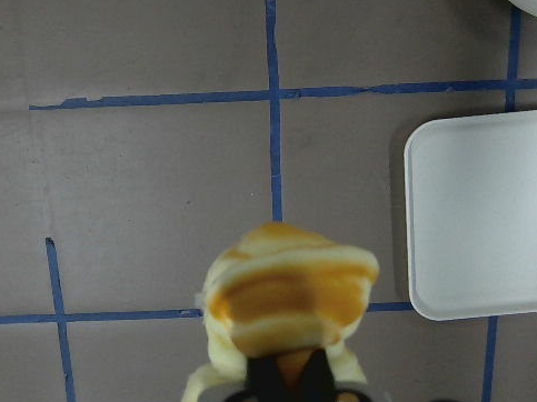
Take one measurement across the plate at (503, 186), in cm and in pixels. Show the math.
Actual size ≈ 22.1 cm
Opposite edges: (500, 115), (507, 313)
Size in the image = sqrt((507 - 500)^2 + (313 - 115)^2) = 198 px
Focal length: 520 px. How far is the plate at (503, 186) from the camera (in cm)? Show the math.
Distance from the camera = focal length * actual size / size in the image = 520 * 22.1 / 198 = 58.0 cm
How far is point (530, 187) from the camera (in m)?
0.54
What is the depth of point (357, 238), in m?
0.56
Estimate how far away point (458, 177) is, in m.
0.54
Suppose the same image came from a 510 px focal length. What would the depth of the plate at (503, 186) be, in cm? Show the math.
Distance from the camera = focal length * actual size / size in the image = 510 * 22.1 / 198 = 56.9 cm
